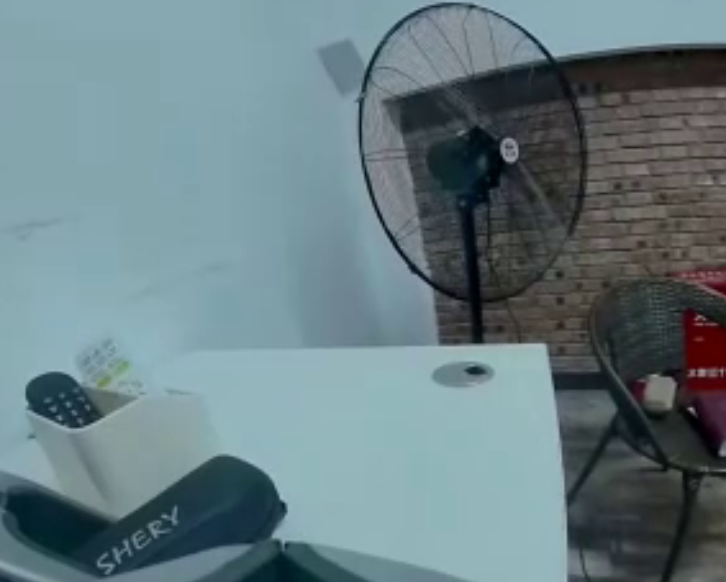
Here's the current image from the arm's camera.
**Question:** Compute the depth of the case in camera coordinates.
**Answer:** About 144 mm.

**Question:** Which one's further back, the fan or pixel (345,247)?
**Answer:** I'd go with pixel (345,247).

